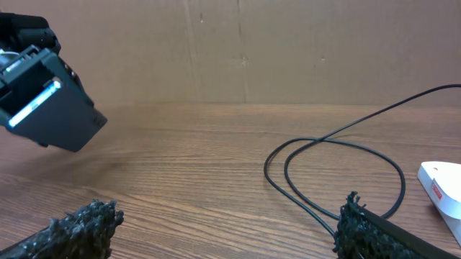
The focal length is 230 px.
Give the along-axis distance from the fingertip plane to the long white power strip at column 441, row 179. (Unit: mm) roughly 151 mm
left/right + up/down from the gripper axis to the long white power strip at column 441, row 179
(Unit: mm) right: 246 mm, down: 94 mm
